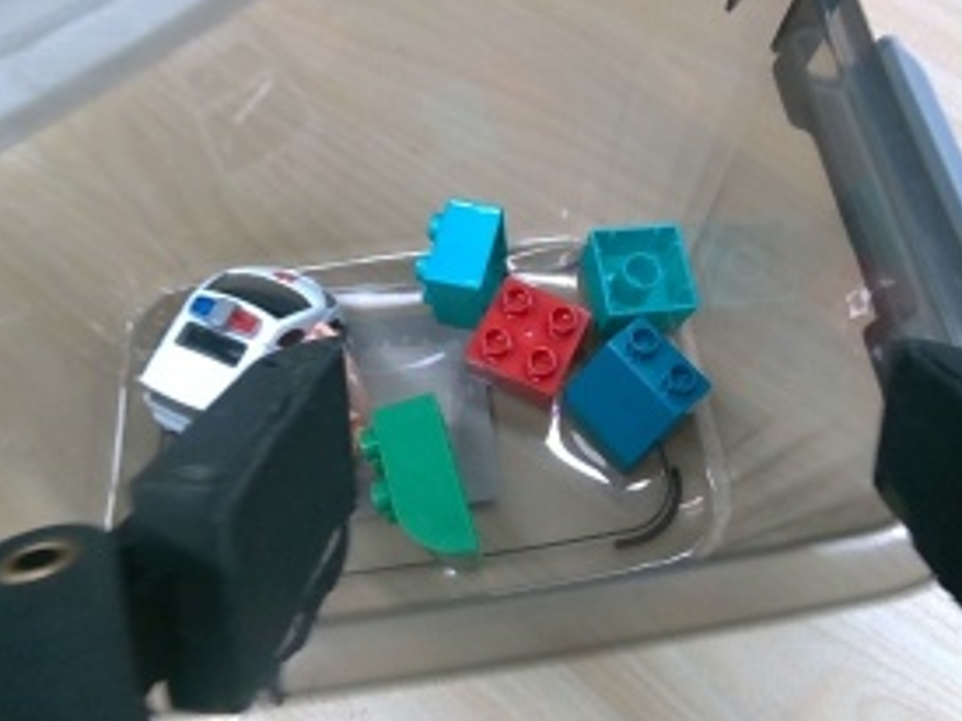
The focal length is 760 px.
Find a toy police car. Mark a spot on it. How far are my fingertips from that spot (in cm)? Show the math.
Where the fingertips would meet: pixel (607, 376), depth ≈ 11.2 cm
Toy police car: pixel (253, 309), depth ≈ 22.6 cm
Ahead = object depth - fingertip depth = 22.6 - 11.2 = 11.4 cm
Right of the fingertips ≈ -9.6 cm
Down from the fingertips ≈ -1.3 cm
Distance = sqrt(ahead^2 + right^2 + down^2) = sqrt(11.4^2 + (-9.6)^2 + (-1.3)^2) = 15.0 cm
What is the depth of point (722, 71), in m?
0.208
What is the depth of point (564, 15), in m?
0.204
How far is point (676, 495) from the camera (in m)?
0.249
